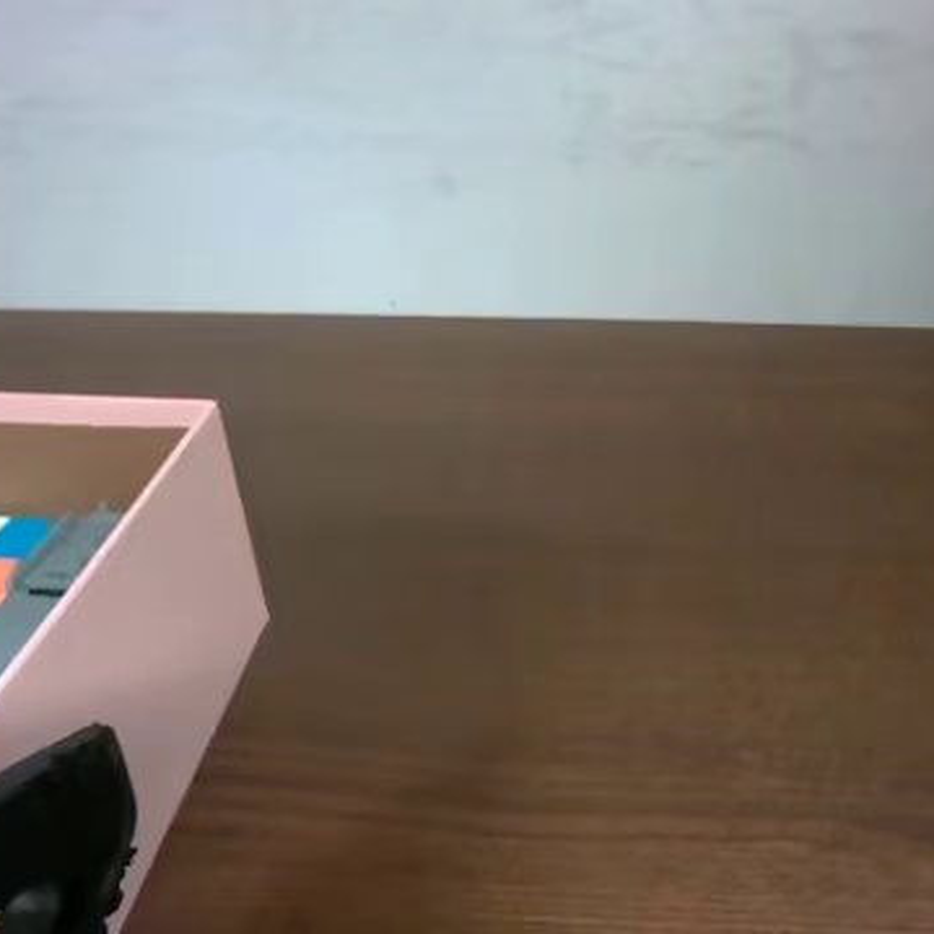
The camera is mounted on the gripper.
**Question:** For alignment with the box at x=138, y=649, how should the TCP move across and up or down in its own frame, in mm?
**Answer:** left 119 mm / down 83 mm

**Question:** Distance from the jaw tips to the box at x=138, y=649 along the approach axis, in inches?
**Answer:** 5.2 in

